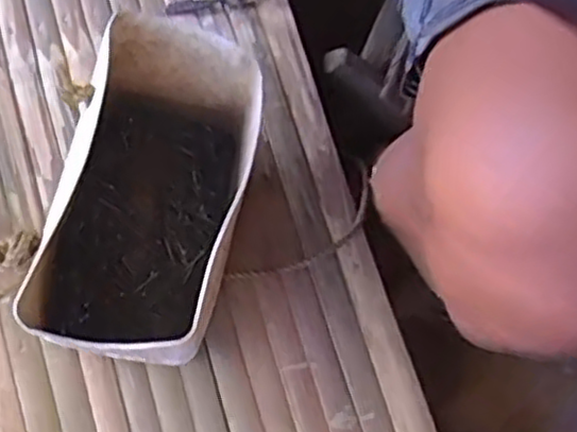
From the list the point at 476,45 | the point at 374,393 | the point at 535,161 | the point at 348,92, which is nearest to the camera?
the point at 535,161

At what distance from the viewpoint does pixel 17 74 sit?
0.539 m

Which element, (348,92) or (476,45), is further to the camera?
(348,92)

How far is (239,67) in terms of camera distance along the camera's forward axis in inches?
18.44

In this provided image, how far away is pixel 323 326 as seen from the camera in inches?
20.98

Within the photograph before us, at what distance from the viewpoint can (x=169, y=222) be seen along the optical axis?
20.24 inches

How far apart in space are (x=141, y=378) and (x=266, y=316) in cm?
9.8

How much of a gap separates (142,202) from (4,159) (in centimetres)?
10.9

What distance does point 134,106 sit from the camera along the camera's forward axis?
0.521 m

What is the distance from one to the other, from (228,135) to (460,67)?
231 mm

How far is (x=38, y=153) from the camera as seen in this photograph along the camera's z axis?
52.4 centimetres

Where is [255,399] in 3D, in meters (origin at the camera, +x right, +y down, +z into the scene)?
(-0.023, 0.126, 0.508)

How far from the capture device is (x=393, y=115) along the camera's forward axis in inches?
24.95

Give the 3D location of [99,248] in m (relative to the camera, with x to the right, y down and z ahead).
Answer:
(-0.130, 0.022, 0.496)

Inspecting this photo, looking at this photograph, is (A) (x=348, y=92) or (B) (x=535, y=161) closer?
(B) (x=535, y=161)

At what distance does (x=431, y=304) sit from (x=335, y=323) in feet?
0.703

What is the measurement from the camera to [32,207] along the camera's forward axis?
0.510 m

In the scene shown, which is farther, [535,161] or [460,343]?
[460,343]

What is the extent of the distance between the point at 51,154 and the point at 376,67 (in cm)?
27.1

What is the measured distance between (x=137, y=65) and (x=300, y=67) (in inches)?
5.76

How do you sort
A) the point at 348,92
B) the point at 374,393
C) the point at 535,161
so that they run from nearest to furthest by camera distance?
the point at 535,161 < the point at 374,393 < the point at 348,92

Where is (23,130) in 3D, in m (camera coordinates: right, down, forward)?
(-0.195, -0.065, 0.527)

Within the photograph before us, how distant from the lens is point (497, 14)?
334 millimetres
